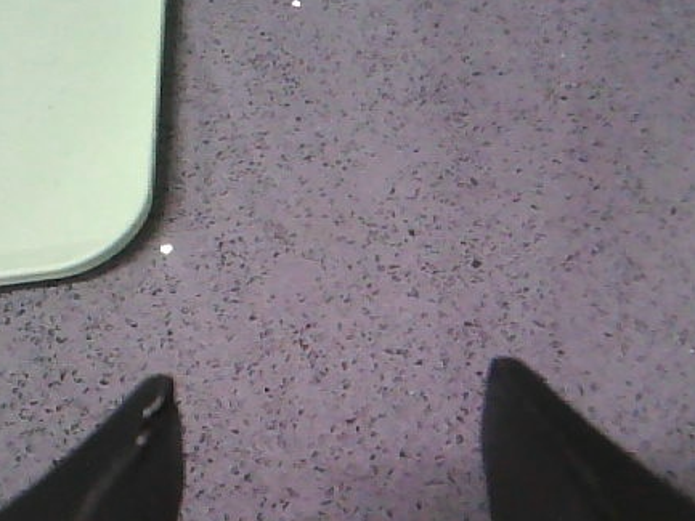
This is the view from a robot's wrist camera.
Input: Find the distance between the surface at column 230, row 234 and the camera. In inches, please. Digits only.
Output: 11.8
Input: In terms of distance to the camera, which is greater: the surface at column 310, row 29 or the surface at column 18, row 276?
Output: surface at column 310, row 29
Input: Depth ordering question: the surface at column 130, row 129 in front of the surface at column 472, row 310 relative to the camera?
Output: no
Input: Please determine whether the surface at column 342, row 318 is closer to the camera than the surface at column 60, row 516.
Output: no
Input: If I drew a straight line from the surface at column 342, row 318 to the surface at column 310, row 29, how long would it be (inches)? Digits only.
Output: 5.9
